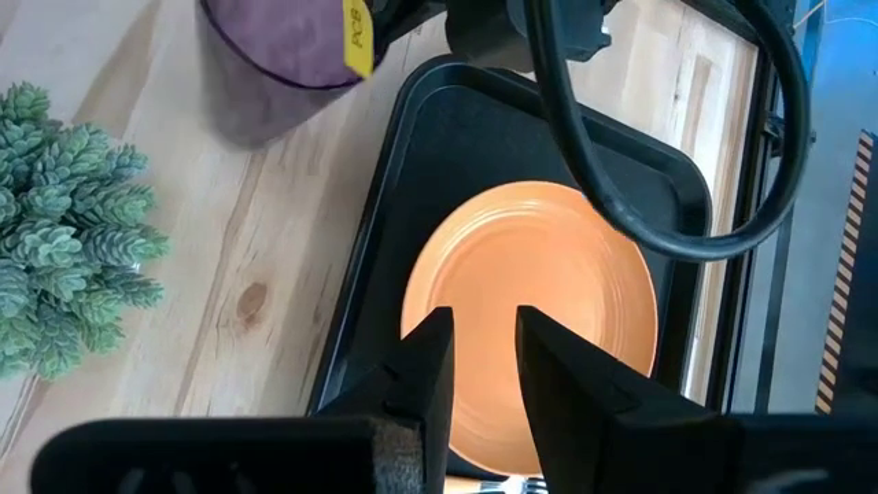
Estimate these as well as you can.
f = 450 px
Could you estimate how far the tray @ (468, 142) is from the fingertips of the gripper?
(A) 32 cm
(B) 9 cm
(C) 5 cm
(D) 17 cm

(A) 32 cm

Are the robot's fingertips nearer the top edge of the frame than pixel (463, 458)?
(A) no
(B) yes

(B) yes

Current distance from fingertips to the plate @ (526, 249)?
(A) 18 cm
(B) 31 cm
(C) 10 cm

(B) 31 cm

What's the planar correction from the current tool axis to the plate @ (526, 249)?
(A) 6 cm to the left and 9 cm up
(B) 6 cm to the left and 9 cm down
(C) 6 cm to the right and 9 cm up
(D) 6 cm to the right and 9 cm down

(D) 6 cm to the right and 9 cm down

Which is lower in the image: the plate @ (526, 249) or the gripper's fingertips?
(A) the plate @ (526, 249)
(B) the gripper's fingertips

(B) the gripper's fingertips

